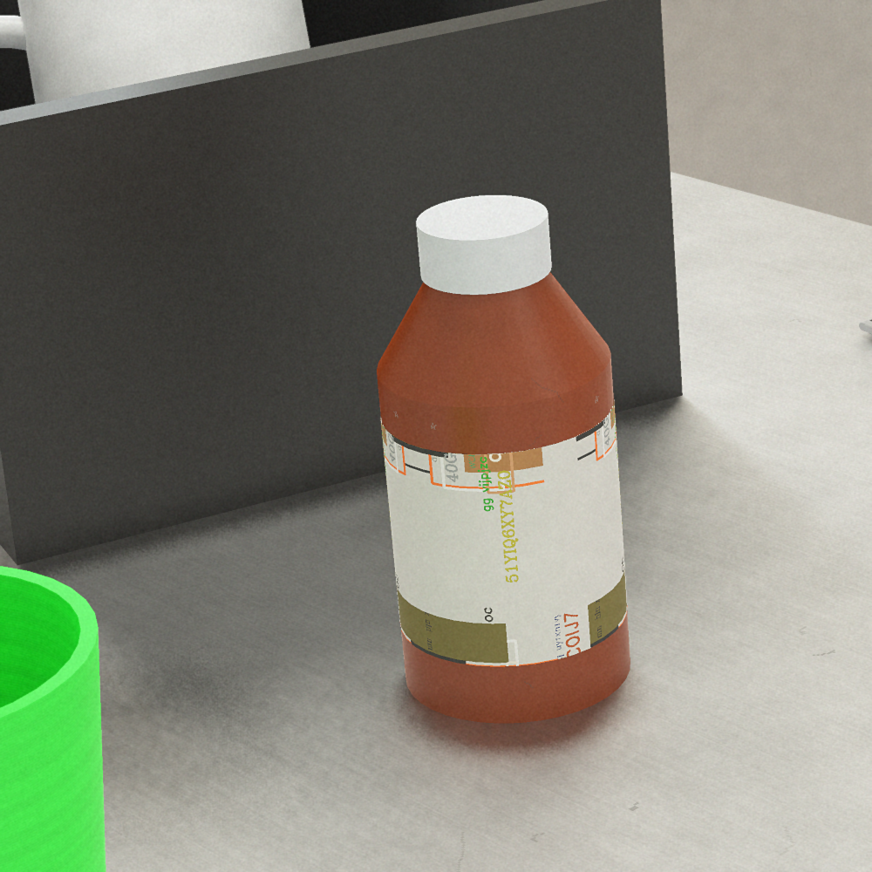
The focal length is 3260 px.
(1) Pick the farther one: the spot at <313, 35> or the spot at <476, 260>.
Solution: spot at <313, 35>
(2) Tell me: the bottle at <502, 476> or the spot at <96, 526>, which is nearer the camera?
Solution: bottle at <502, 476>
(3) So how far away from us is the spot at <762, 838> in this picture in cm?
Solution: 70.4
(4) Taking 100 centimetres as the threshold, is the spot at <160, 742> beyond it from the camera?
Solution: No
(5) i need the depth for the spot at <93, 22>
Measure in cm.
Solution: 96.2
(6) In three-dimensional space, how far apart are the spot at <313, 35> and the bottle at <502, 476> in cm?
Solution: 40.7
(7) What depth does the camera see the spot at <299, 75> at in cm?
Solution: 85.0
